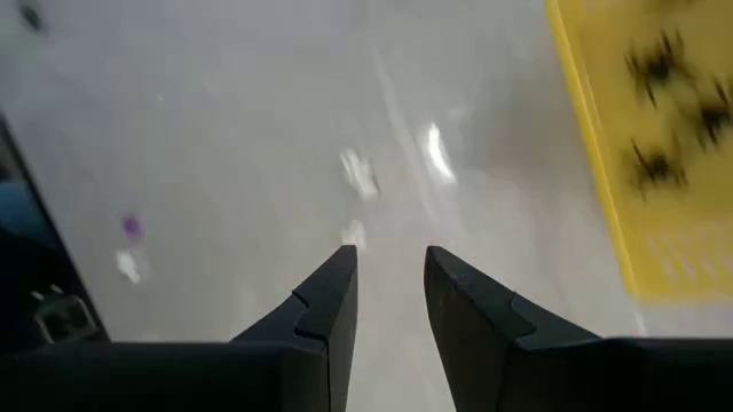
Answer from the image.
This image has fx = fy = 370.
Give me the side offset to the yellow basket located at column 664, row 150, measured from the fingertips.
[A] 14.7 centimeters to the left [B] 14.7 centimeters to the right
B
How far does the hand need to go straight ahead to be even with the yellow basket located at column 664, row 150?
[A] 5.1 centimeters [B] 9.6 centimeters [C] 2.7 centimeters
B
